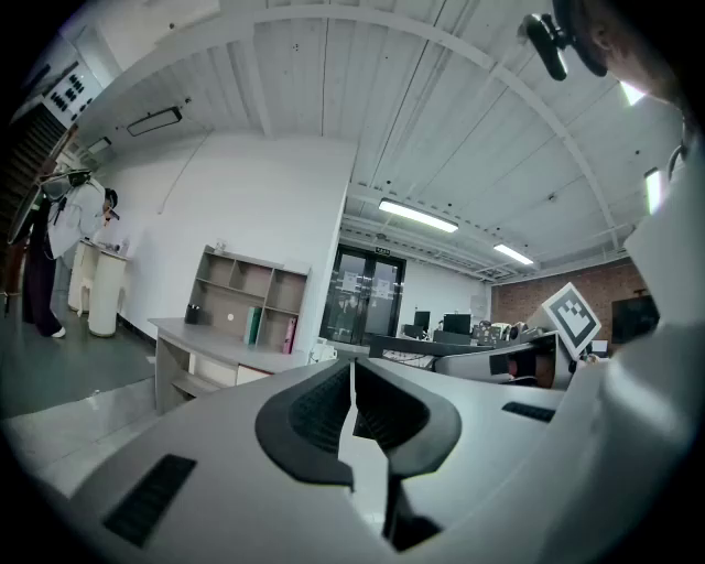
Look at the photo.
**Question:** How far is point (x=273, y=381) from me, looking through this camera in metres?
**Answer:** 0.07 meters

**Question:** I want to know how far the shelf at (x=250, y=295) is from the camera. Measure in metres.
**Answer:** 1.15 meters

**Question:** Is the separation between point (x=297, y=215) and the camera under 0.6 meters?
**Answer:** no

